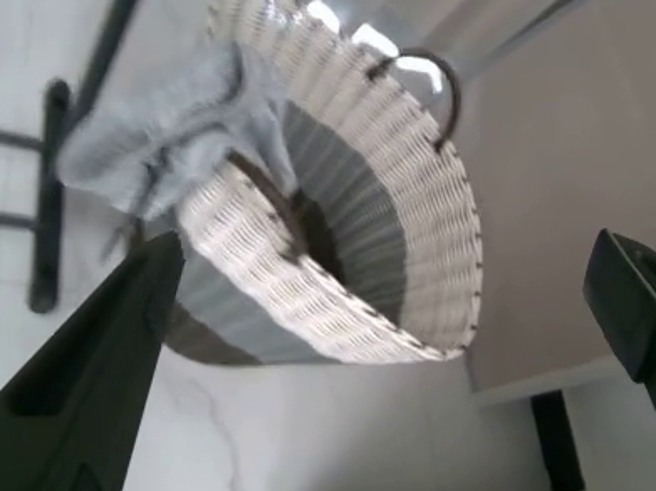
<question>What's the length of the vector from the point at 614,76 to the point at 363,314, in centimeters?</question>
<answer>Just about 89.9 centimeters.</answer>
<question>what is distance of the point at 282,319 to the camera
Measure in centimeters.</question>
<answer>67.8 centimeters from the camera.</answer>
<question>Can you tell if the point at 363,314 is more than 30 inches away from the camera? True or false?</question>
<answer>False</answer>
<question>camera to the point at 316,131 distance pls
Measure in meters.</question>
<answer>About 0.856 meters.</answer>
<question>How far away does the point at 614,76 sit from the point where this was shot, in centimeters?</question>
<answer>About 113.6 centimeters.</answer>
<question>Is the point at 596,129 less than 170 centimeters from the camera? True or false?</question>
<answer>True</answer>
